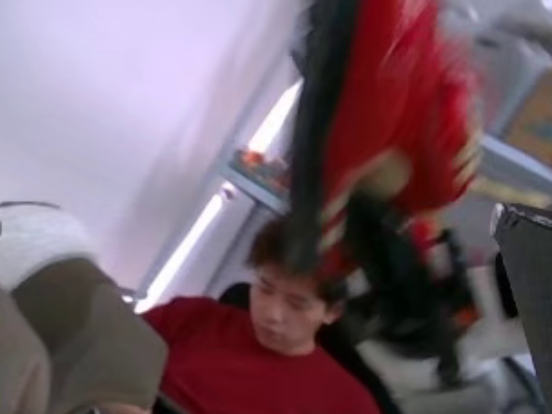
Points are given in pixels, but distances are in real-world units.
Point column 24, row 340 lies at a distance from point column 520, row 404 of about 277 millimeters.
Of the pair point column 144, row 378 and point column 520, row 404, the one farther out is point column 520, row 404.
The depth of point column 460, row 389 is 393 millimeters.
